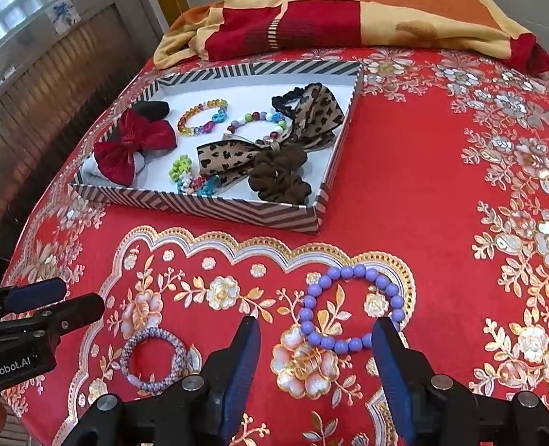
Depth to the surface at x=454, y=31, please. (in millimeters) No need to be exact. 333 millimeters.
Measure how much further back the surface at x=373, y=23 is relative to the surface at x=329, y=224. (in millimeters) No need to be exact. 130 millimeters.
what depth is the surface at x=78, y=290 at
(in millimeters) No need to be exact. 273 millimeters.
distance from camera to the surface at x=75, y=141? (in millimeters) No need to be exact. 579 millimeters.
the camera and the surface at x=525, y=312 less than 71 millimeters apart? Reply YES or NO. NO.
